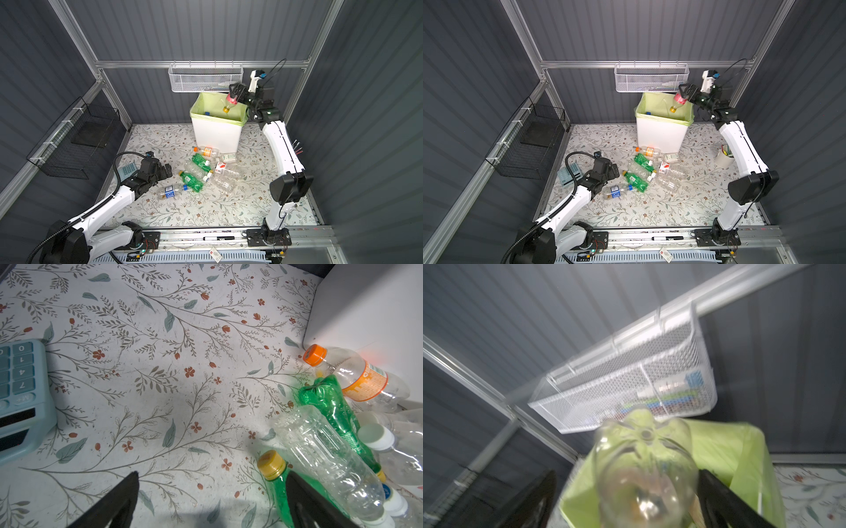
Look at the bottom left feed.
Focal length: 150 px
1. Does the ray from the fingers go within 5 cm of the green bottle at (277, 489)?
Nope.
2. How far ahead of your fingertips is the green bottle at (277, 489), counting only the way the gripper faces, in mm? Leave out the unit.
46
